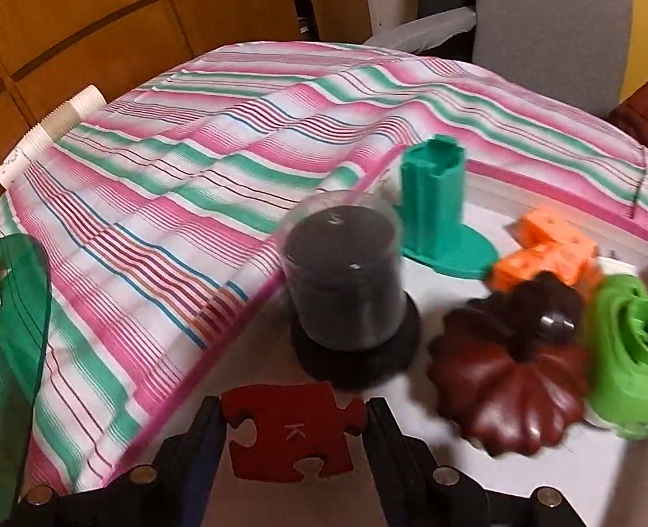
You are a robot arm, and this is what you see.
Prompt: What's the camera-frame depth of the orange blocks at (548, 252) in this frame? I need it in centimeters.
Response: 14.9 centimeters

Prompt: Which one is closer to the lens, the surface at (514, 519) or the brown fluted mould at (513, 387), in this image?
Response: the surface at (514, 519)

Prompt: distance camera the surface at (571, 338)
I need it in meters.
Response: 0.080 meters

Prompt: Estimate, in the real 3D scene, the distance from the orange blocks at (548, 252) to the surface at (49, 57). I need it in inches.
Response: 31.0 inches

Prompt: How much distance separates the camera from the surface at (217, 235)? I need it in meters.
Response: 0.225 meters

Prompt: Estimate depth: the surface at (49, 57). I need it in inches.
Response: 17.9 inches

